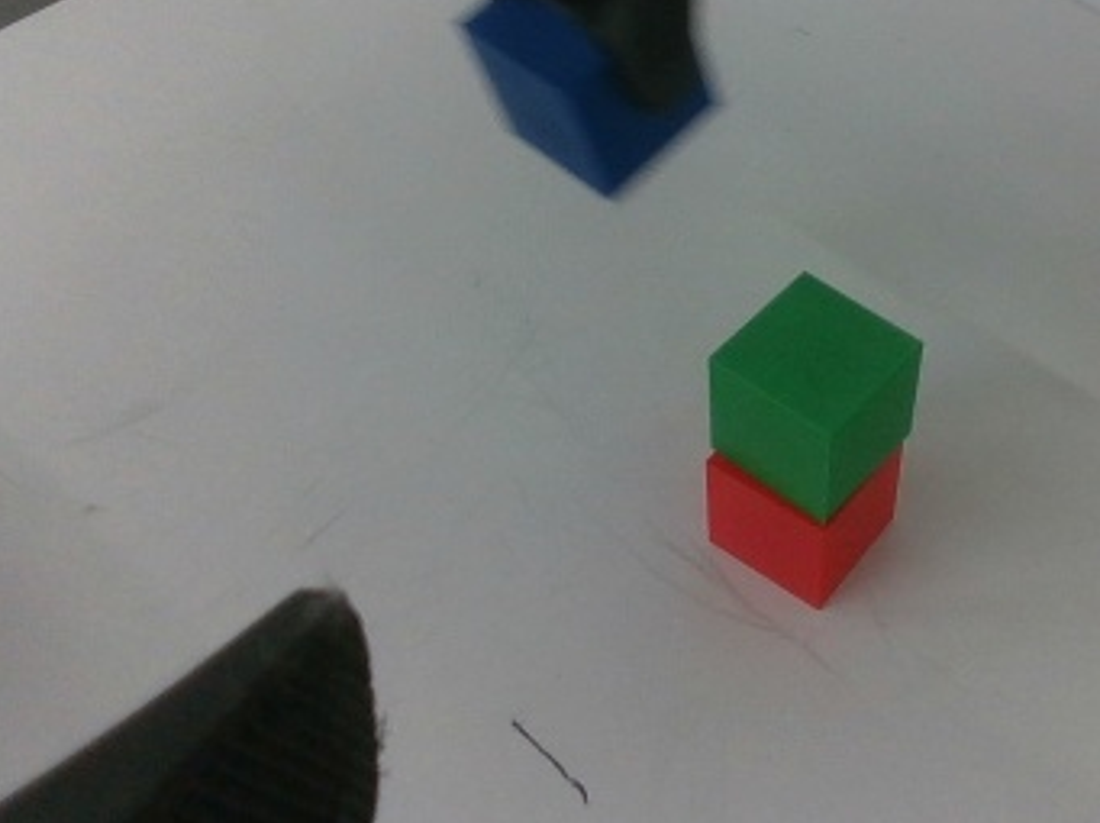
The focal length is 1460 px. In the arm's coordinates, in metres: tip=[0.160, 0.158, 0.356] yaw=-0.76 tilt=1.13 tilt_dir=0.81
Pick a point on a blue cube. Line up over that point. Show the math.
Blue cube: at (582, 85)
Spot straight below the gripper: below the image
Gap right in the image ≈ -0.050 m
Gap up in the image ≈ 0.259 m
Image right, in the arm's axes = (cos(yaw), sin(yaw)) = (cos(-0.76), sin(-0.76)) = (0.725, -0.689)
Image up, in the arm's axes = (-sin(yaw), cos(yaw)) = (0.689, 0.725)
Move = gap right × image right + gap up × image up = -0.050 × (0.725, -0.689) + 0.259 × (0.689, 0.725) = (0.142, 0.222) m
New position = tip + move = (0.160, 0.158) + (0.142, 0.222) = (0.302, 0.380) m
Distance to move = √(0.142² + 0.222²) = 0.264 m
Already lined up (within 0.02 m)? 0.264 ≥ 0.02, so no
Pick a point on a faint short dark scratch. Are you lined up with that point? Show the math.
Faint short dark scratch: at (553, 760)
Spot straight below the gripper: below the image
Gap right in the image ≈ -0.066 m
Gap up in the image ≈ 0.168 m
Image right, in the arm's axes = (cos(yaw), sin(yaw)) = (cos(-0.76), sin(-0.76)) = (0.725, -0.689)
Image up, in the arm's axes = (-sin(yaw), cos(yaw)) = (0.689, 0.725)
Move = gap right × image right + gap up × image up = -0.066 × (0.725, -0.689) + 0.168 × (0.689, 0.725) = (0.068, 0.167) m
New position = tip + move = (0.160, 0.158) + (0.068, 0.167) = (0.228, 0.325) m
Distance to move = √(0.068² + 0.167²) = 0.180 m
Lined up (within 0.02 m)? 0.180 ≥ 0.02, so no
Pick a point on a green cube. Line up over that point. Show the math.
Green cube: at (811, 385)
Spot straight below the gripper: below the image
Gap right in the image ≈ 0.017 m
Gap up in the image ≈ 0.239 m
Image right, in the arm's axes = (cos(yaw), sin(yaw)) = (cos(-0.76), sin(-0.76)) = (0.725, -0.689)
Image up, in the arm's axes = (-sin(yaw), cos(yaw)) = (0.689, 0.725)
Move = gap right × image right + gap up × image up = 0.017 × (0.725, -0.689) + 0.239 × (0.689, 0.725) = (0.177, 0.162) m
New position = tip + move = (0.160, 0.158) + (0.177, 0.162) = (0.337, 0.320) m
Distance to move = √(0.177² + 0.162²) = 0.240 m
Already lined up (within 0.02 m)? 0.240 ≥ 0.02, so no
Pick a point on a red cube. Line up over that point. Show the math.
Red cube: at (801, 524)
Spot straight below the gripper: below the image
Gap right in the image ≈ 0.016 m
Gap up in the image ≈ 0.225 m
Image right, in the arm's axes = (cos(yaw), sin(yaw)) = (cos(-0.76), sin(-0.76)) = (0.725, -0.689)
Image up, in the arm's axes = (-sin(yaw), cos(yaw)) = (0.689, 0.725)
Move = gap right × image right + gap up × image up = 0.016 × (0.725, -0.689) + 0.225 × (0.689, 0.725) = (0.167, 0.152) m
New position = tip + move = (0.160, 0.158) + (0.167, 0.152) = (0.327, 0.310) m
Distance to move = √(0.167² + 0.152²) = 0.226 m
Already lined up (within 0.02 m)? 0.226 ≥ 0.02, so no
